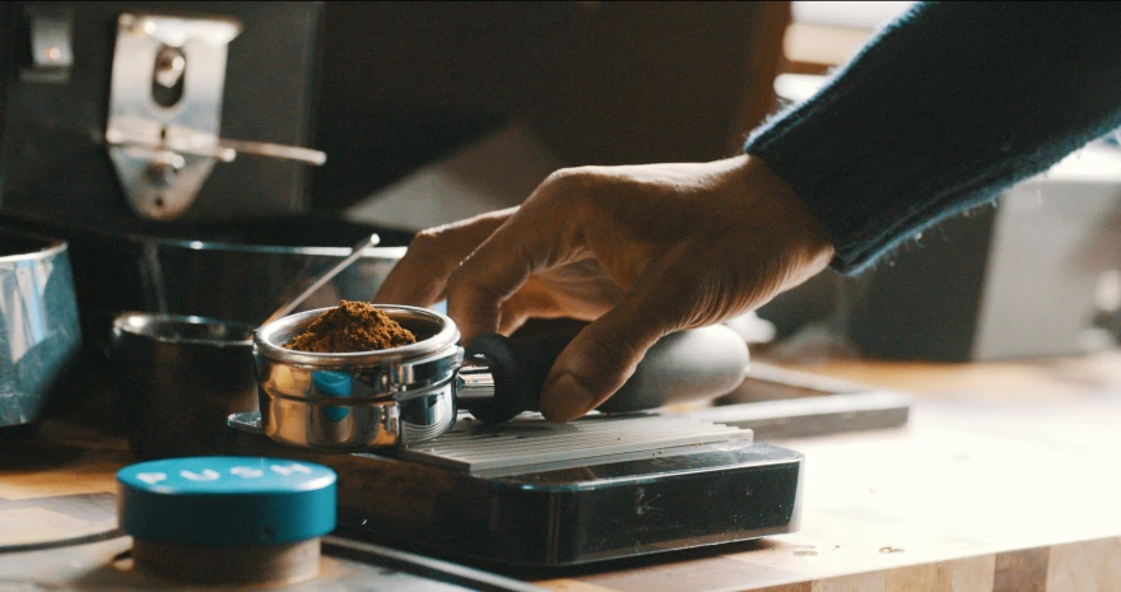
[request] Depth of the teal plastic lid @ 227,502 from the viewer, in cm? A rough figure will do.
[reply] Looks like 62 cm.
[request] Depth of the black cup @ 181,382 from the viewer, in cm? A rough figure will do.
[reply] Looks like 76 cm.
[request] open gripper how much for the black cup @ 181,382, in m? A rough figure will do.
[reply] I'd estimate 0.06 m.
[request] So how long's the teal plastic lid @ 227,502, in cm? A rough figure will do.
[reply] It's 7 cm long.
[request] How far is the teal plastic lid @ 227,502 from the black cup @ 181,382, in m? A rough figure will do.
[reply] Approximately 0.15 m.
